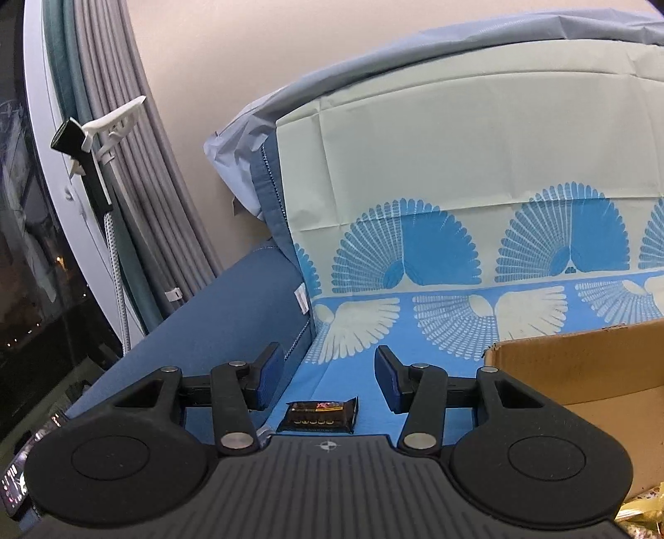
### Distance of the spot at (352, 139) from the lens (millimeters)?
Roughly 507 mm.

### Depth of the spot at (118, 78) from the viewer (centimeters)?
66.0 cm from the camera.

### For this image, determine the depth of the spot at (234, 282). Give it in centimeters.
I'd say 53.4 cm.

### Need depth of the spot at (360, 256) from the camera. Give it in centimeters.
It's about 56.0 cm away.

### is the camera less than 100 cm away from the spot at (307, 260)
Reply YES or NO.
YES

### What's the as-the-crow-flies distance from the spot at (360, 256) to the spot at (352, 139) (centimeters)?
21.2 cm

